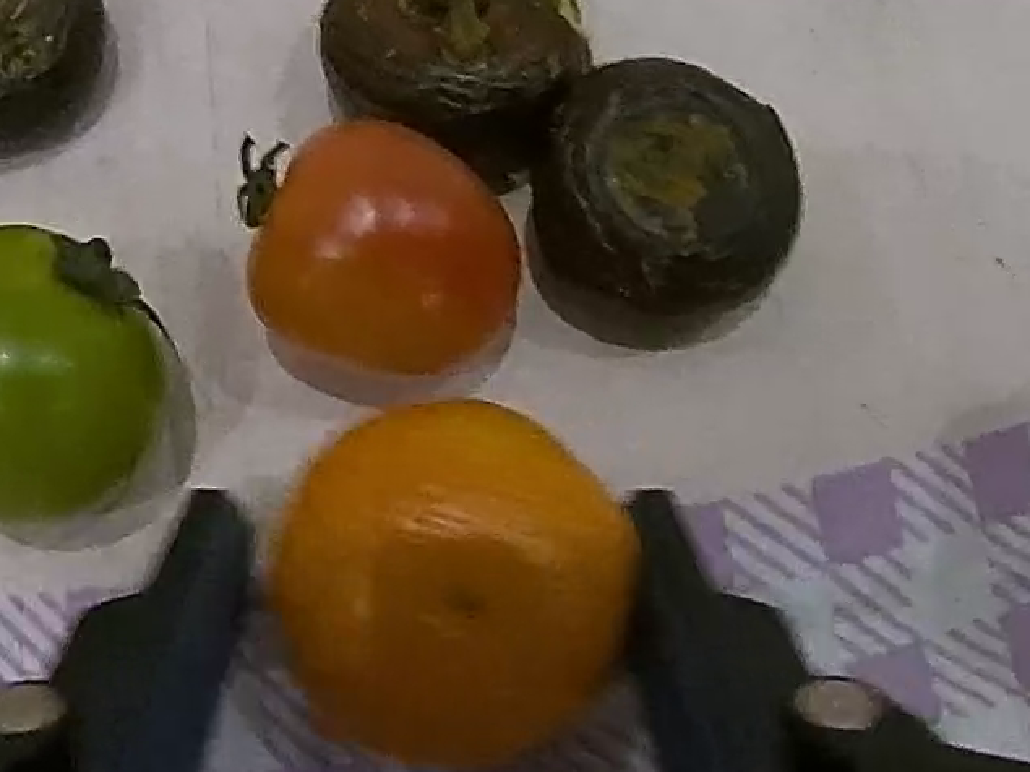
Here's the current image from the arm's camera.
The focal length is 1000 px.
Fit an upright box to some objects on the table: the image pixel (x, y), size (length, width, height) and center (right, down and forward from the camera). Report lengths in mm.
1. red tomato: [378, 248], [32, 28, 27], [-17, -14, 126] mm
2. dark brown mangosteen: [665, 190], [34, 32, 21], [20, -23, 134] mm

